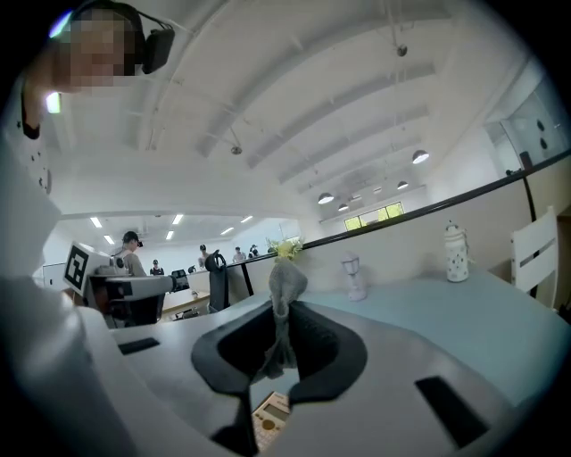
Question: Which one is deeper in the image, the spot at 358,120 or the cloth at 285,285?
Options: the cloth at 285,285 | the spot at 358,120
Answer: the spot at 358,120

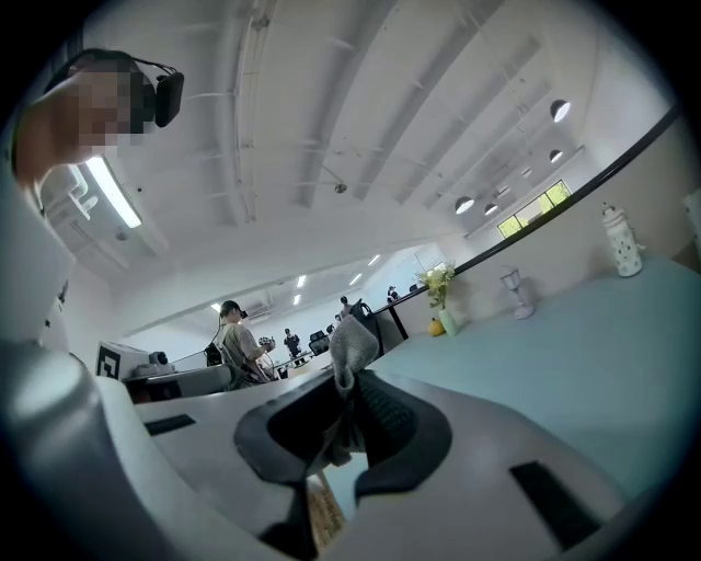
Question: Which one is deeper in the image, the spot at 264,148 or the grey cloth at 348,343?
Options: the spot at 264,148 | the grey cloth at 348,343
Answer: the spot at 264,148

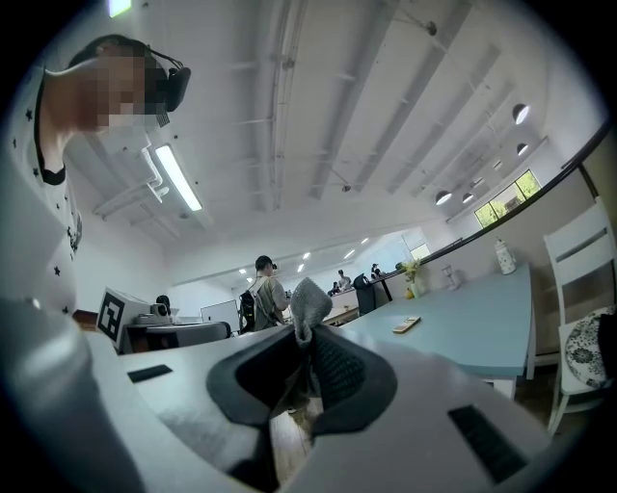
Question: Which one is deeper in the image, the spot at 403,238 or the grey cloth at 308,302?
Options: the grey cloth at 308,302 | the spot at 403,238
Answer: the spot at 403,238

